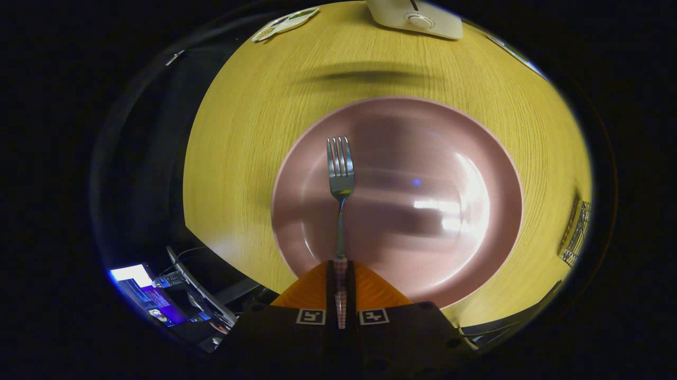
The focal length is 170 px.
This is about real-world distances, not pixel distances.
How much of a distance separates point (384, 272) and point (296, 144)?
0.506ft

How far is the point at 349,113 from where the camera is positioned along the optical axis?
0.12 metres

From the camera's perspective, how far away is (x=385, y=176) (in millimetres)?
139

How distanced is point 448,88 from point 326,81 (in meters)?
0.13

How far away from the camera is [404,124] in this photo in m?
0.12

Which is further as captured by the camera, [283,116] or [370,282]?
[283,116]

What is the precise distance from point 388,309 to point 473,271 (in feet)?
0.35

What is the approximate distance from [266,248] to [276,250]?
0.02 metres

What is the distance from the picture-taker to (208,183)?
0.764ft

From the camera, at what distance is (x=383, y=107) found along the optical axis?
0.12 m

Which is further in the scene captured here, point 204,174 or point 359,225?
point 204,174

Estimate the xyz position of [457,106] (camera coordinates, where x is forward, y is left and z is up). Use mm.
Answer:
(113, -106, 98)

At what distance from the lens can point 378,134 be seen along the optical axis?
13.3 cm

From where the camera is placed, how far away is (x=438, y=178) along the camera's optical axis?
12.5cm

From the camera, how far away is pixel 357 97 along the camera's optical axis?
0.14m

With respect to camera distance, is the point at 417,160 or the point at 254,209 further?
the point at 254,209

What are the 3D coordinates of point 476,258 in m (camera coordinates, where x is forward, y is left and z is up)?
(0.112, -0.121, -0.064)

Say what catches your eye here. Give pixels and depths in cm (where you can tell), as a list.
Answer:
- pink plate (475, 158): 10.7 cm
- lit screen (140, 287)
- silver fork (340, 174): 14.3 cm
- wire cutlery holder (576, 232)
- yellow wooden table (254, 131): 18.5 cm
